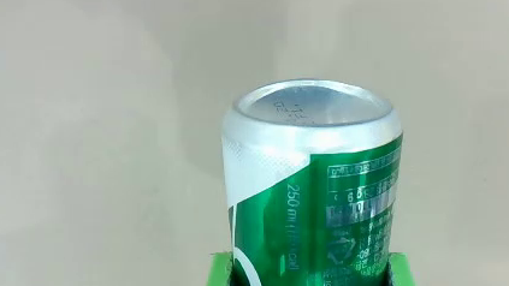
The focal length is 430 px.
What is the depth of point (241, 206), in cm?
11.5
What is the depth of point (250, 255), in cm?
11.8
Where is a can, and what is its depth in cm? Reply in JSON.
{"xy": [309, 144], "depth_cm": 10.2}
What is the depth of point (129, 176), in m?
0.244
